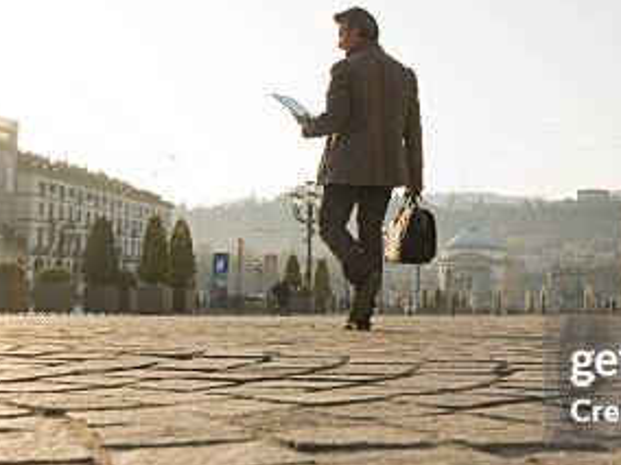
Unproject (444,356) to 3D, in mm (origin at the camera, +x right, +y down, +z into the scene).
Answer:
(769, 713, 6129)

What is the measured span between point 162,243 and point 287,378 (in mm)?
34680

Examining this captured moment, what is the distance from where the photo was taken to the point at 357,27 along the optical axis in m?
8.60

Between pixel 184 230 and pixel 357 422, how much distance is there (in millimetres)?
39213

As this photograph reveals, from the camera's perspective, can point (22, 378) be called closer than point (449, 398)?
No

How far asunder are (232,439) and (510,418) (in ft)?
3.12

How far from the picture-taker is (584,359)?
572 centimetres

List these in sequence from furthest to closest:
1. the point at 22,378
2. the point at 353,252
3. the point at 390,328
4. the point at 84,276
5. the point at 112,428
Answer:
1. the point at 84,276
2. the point at 390,328
3. the point at 353,252
4. the point at 22,378
5. the point at 112,428

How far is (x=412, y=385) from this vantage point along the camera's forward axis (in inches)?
174

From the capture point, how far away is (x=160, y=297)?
32.9 metres

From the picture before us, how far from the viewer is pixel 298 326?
11.4m

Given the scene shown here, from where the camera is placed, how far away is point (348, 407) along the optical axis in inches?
143

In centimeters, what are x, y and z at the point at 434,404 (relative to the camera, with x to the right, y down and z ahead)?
(43, 60, 370)

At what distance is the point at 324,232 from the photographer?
8.37m

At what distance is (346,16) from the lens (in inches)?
337

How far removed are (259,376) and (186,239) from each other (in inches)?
1506

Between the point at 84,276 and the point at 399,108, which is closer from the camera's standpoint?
the point at 399,108

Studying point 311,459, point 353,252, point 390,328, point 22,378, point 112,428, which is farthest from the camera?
point 390,328

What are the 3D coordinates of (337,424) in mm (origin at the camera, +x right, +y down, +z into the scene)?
(82, 561, 3163)

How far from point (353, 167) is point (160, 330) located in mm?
2986

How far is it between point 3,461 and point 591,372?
10.4ft

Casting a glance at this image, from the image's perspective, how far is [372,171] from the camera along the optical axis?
826 cm

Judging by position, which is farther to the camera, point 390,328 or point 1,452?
point 390,328
